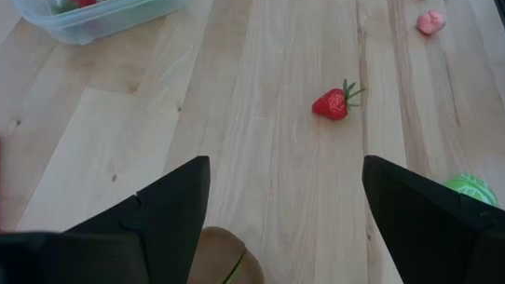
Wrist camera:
you're the gripper. is the strawberry at (331, 106) less than 400 millimeters from your fingertips? Format: JSON Answer: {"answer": true}
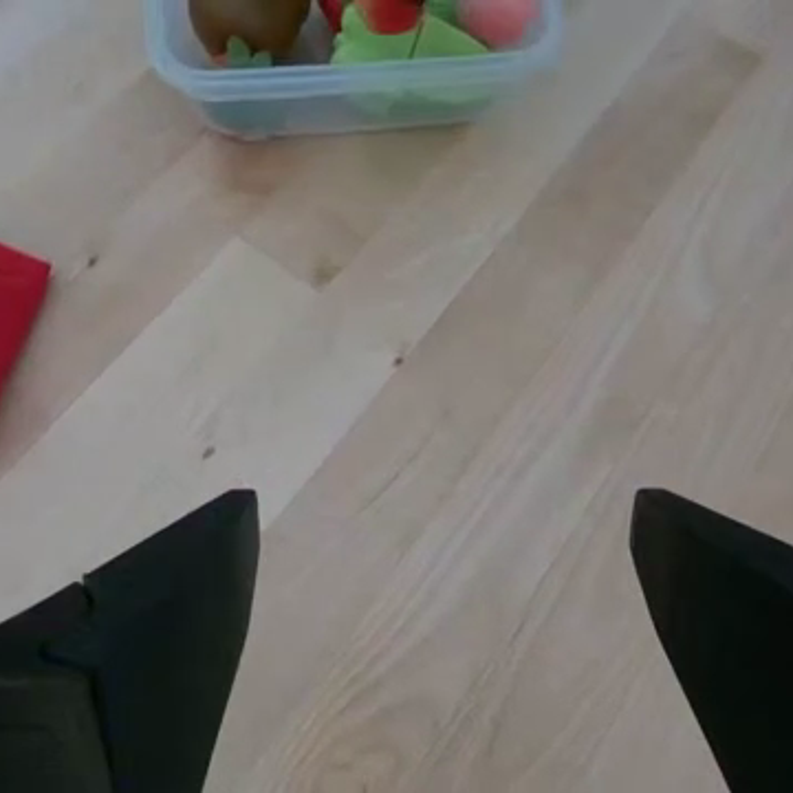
you're the gripper. is the container at (285, 100) less than 100 millimeters from your fingertips? Format: JSON Answer: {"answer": false}
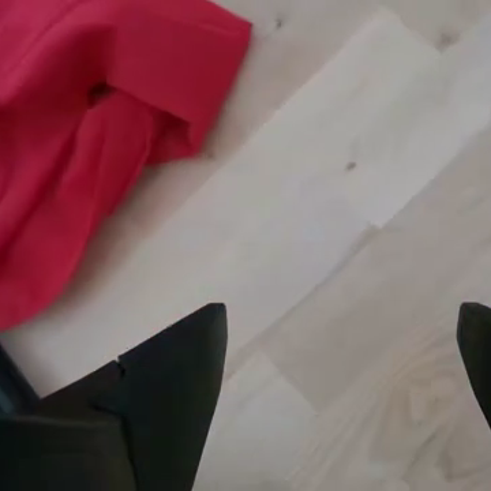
you're the gripper. is the red cloth at (74, 87) less than 500 millimeters from your fingertips? Format: JSON Answer: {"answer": true}
